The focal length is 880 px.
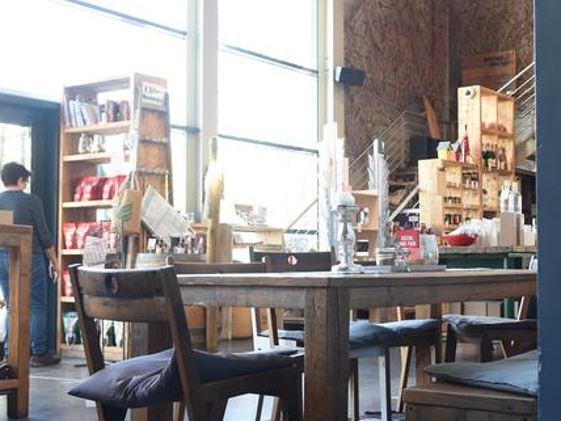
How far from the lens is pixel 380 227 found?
10.8 ft

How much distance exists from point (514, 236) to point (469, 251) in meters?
0.36

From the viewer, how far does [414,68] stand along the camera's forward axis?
44.3 ft

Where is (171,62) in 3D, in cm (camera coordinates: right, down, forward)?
(-116, -160, 970)

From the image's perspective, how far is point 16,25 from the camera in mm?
8111

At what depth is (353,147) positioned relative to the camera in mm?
12053

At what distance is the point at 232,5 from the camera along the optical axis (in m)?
10.5

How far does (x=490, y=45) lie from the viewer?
45.5 feet

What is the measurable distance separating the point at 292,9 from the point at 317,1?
528 mm

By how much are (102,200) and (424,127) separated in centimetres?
724

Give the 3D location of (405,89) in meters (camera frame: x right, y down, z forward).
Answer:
(1.91, -1.84, 13.26)

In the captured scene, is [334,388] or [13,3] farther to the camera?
[13,3]

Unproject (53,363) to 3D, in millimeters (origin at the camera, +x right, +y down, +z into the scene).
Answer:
(-1711, 1168, 6886)

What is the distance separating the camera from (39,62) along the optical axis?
828 centimetres

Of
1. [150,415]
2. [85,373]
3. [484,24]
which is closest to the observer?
[150,415]

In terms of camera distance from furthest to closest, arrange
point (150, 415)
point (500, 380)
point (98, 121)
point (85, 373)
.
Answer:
point (98, 121)
point (85, 373)
point (150, 415)
point (500, 380)

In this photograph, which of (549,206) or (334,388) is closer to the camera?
(549,206)

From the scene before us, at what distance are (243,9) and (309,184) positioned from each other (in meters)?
2.33

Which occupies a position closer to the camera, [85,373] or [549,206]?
[549,206]

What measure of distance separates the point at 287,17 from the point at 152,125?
451 centimetres

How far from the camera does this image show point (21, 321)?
177 inches

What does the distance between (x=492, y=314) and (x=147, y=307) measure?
4286 mm

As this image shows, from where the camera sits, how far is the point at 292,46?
37.2ft
